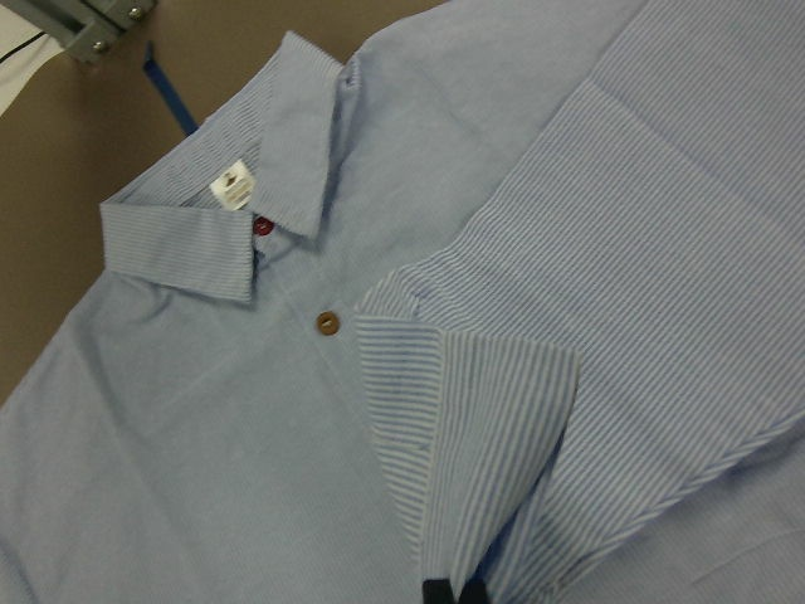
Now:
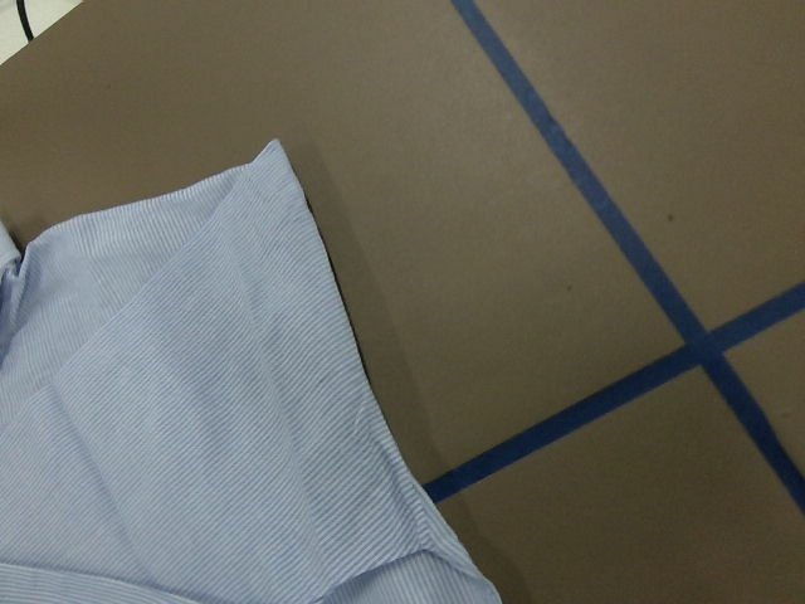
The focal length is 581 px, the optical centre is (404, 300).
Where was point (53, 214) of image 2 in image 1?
[360, 27]
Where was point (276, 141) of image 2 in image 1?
out of view
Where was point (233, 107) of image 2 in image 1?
out of view
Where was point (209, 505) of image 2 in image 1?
[665, 275]
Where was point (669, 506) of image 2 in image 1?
out of view
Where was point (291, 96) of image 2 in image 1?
out of view
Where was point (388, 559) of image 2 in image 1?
out of view
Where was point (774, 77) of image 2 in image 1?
out of view
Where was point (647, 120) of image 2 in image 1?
out of view
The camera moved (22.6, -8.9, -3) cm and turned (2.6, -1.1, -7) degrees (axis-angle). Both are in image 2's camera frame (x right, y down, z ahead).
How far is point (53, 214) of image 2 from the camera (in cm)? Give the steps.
Match in image 1: (360, 27)
Lens distortion: small
With the camera's turn undone = (360, 27) rotated by (-2.6, 1.1, 7) degrees = (403, 56)
Disparity in x = 403 - 53 = 350 px
Pixels from centre = 403 - 404 = -1 px
Depth = (focal length · move right - pixels from centre · move ahead) / disparity = (581 · 22.6 - (-1) · (-3)) / 350 = (13130.6 - 3) / 350 = 13127.6 / 350 = 37.5 cm
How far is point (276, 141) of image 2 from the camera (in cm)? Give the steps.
Match in image 1: out of view, so can't triangulate
Depth by eye ≈ 32.6 cm
